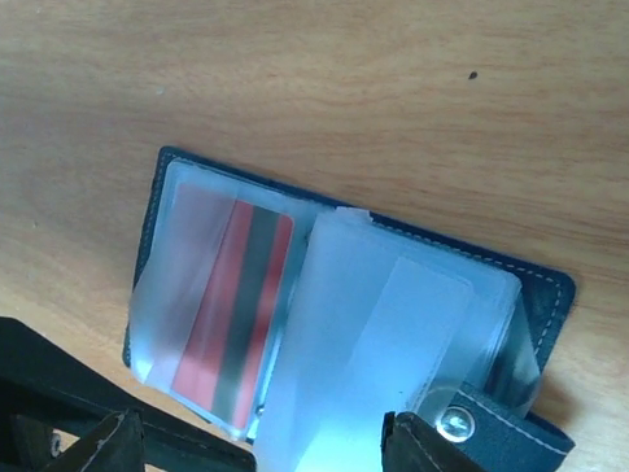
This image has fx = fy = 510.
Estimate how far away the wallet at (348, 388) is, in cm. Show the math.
Real size ≈ 16.5 cm
Edge pixels: (129, 317), (564, 458)
Apparent size = √((564 − 129)² + (458 − 317)²) = 457 px
Distance = focal length × real size ÷ apparent size = 510 × 16.5 ÷ 457 = 18.4 cm
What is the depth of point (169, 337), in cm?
21.1
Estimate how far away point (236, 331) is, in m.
0.19
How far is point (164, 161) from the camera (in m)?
0.21
